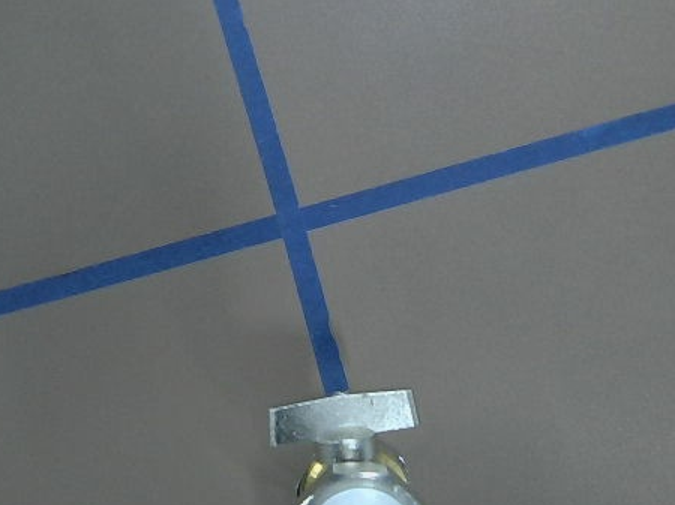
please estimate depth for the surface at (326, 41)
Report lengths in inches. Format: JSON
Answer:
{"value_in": 11.2}
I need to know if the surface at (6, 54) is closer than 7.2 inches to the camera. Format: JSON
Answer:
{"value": false}
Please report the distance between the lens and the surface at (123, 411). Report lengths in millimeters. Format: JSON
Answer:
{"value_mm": 280}
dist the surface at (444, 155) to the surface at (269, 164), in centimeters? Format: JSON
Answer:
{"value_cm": 7.1}
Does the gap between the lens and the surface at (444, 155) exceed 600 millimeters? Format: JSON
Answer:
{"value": false}
